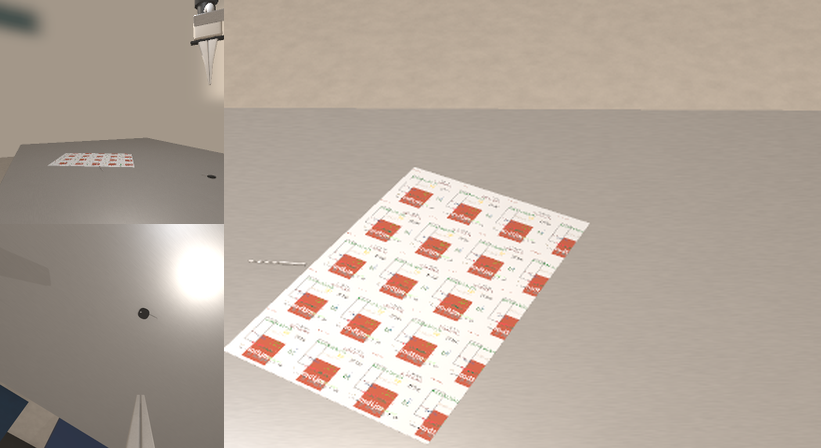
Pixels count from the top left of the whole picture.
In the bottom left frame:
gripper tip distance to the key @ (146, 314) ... 25.4 centimetres.
